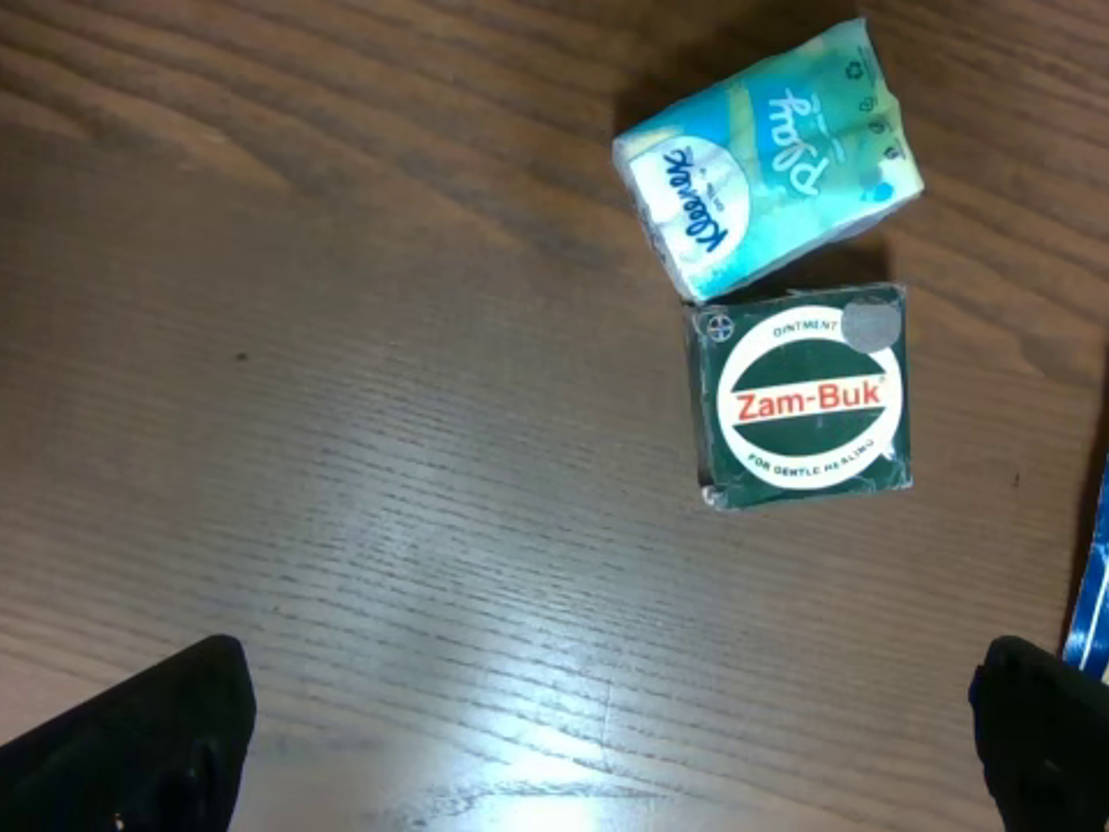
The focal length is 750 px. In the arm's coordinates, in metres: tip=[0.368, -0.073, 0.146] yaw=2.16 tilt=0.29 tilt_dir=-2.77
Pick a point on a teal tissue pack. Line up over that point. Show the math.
Teal tissue pack: pixel (768, 165)
Going straight down, the gripper lands at: (573, 438)
Gap right in the picture ≈ 0.051 m
Gap up in the picture ≈ 0.084 m
Picture right, in the arm's axes = (cos(yaw), sin(yaw)) = (cos(2.16), sin(2.16)) = (-0.556, 0.831)
Picture up, in the arm's axes = (-sin(yaw), cos(yaw)) = (-0.831, -0.556)
Move = gap right × picture right + gap up × picture up = 0.051 × (-0.556, 0.831) + 0.084 × (-0.831, -0.556) = (-0.098, -0.004) m
Target = tip + move = (0.368, -0.073) + (-0.098, -0.004) = (0.270, -0.077) m
Distance to move = √((-0.098)² + (-0.004)²) = 0.098 m
Lined up to begin with (within 0.02 m)? 0.098 ≥ 0.02, so no
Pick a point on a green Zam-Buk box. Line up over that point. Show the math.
Green Zam-Buk box: pixel (798, 361)
Going straight down, the gripper lands at: (573, 438)
Gap right in the picture ≈ 0.065 m
Gap up in the picture ≈ 0.030 m
Picture right, in the arm's axes = (cos(yaw), sin(yaw)) = (cos(2.16), sin(2.16)) = (-0.556, 0.831)
Picture up, in the arm's axes = (-sin(yaw), cos(yaw)) = (-0.831, -0.556)
Move = gap right × picture right + gap up × picture up = 0.065 × (-0.556, 0.831) + 0.030 × (-0.831, -0.556) = (-0.061, 0.037) m
Target = tip + move = (0.368, -0.073) + (-0.061, 0.037) = (0.307, -0.036) m
Distance to move = √((-0.061)² + 0.037²) = 0.071 m
Lined up to begin with (within 0.02 m)? 0.071 ≥ 0.02, so no
